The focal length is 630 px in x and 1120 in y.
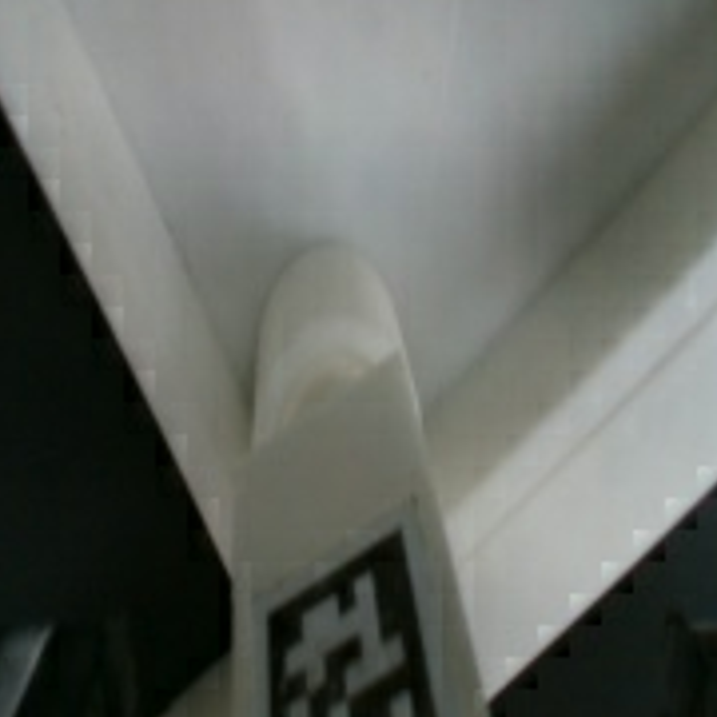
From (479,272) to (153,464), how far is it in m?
0.080

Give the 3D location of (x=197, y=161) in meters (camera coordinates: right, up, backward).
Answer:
(-0.034, 0.023, -0.132)

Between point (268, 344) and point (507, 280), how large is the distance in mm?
57

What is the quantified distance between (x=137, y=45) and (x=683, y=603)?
0.519 ft

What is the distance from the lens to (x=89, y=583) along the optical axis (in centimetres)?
15.3

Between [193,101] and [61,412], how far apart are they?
0.051 m

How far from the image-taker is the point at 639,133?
0.464 ft

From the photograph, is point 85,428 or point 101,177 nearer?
point 101,177

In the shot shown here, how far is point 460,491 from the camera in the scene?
0.425ft

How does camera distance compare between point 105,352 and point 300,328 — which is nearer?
point 300,328

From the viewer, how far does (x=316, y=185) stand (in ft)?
0.447

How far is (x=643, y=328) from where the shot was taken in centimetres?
12.4

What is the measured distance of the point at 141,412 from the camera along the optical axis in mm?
145

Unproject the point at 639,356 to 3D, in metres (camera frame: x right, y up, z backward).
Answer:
(0.055, 0.000, -0.125)

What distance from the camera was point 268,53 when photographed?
5.08 inches

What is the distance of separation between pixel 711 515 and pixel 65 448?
162mm

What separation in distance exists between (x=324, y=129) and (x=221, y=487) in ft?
0.156

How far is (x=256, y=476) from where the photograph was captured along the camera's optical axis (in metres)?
0.104

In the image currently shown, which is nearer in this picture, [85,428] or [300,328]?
[300,328]

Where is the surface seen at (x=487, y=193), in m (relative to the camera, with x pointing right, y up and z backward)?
(0.029, 0.021, -0.141)

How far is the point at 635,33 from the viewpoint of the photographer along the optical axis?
0.136m
